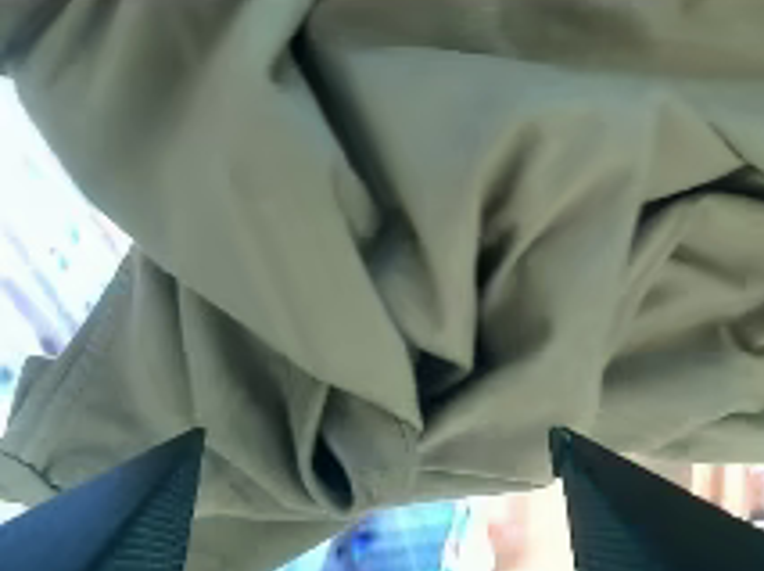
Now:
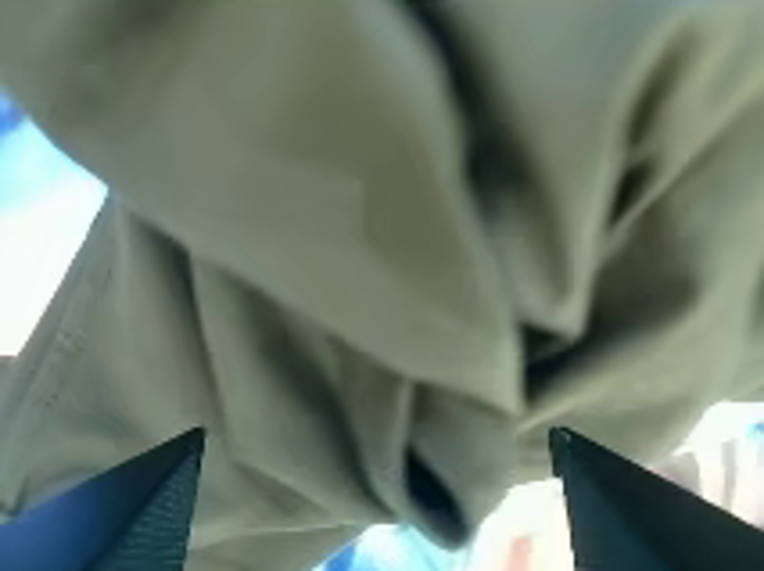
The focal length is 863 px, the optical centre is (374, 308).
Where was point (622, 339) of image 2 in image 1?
[496, 367]
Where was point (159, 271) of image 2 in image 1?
[159, 299]
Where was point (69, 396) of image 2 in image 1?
[91, 392]
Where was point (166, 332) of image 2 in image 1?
[162, 345]
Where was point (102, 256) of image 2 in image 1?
[123, 289]
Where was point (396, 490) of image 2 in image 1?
[316, 473]
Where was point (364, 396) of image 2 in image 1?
[296, 400]
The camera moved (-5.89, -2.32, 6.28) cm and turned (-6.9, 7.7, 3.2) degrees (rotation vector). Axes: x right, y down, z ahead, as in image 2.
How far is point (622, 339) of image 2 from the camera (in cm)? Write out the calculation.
Same point in image 1: (496, 367)
Lens distortion: small
Without the rotation = (496, 367) rotated by (6.9, -7.7, -3.2) degrees = (379, 259)
Shift in x = 379 - 622 = -243 px
Pixels from centre = 379 - 374 = 5 px
Depth = (focal length * move right - pixels from centre * move ahead) / shift = (863 * (-5.89) - 5 * 6.28) / (-243) = (-5083.07 - 31.4) / (-243) = -5114.47 / (-243) = 21.0 cm
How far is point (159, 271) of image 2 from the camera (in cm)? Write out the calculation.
Same point in image 1: (159, 299)
Lens distortion: small
Without the rotation = (159, 299) rotated by (6.9, -7.7, -3.2) degrees = (25, 208)
Shift in x = 25 - 159 = -134 px
Pixels from centre = 25 - 374 = -349 px
Depth = (focal length * move right - pixels from centre * move ahead) / shift = (863 * (-5.89) - (-349) * 6.28) / (-134) = (-5083.07 - (-2191.72)) / (-134) = -2891.35 / (-134) = 21.6 cm
